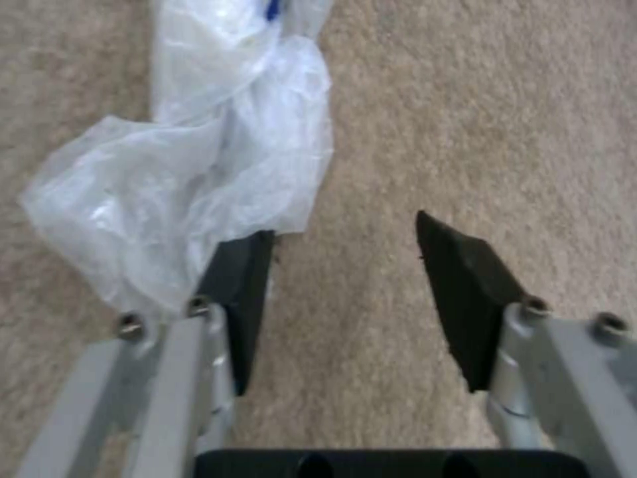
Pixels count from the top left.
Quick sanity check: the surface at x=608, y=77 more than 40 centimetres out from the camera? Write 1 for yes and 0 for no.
0
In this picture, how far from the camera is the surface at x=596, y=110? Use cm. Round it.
23 centimetres
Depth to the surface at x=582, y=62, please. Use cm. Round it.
23 centimetres
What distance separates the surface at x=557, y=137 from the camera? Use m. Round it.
0.21 metres
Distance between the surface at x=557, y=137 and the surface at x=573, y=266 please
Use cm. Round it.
6 centimetres
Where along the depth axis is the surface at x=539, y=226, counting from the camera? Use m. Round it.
0.19 metres
